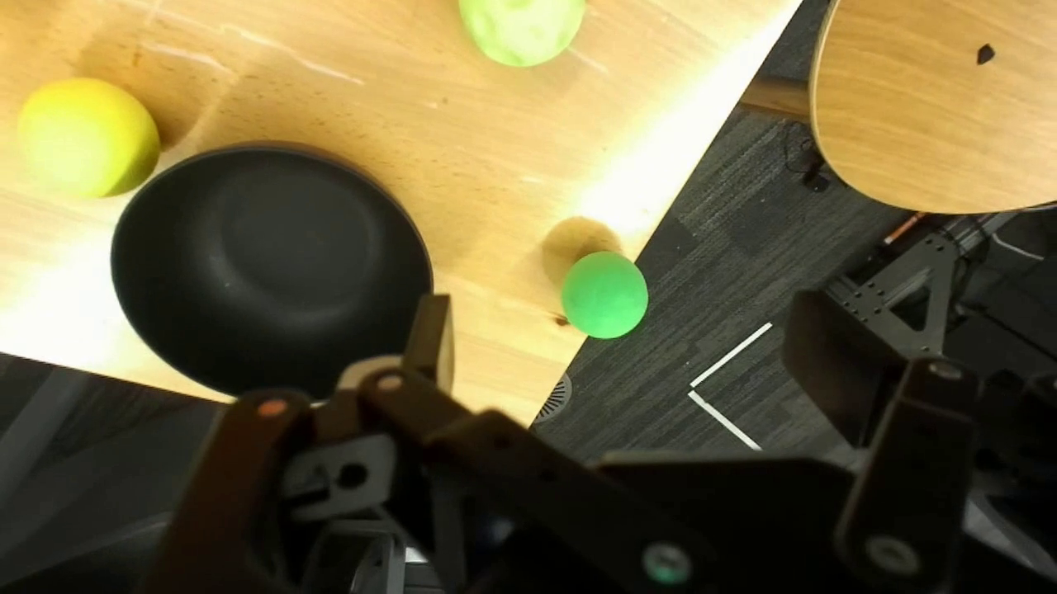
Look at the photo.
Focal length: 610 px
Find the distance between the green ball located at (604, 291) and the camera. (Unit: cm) 41 centimeters
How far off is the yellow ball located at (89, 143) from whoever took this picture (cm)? 31 centimeters
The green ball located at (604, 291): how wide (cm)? 6 centimeters
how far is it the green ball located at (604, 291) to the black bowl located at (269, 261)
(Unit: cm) 23 centimeters
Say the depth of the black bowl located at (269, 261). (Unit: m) 0.41 meters
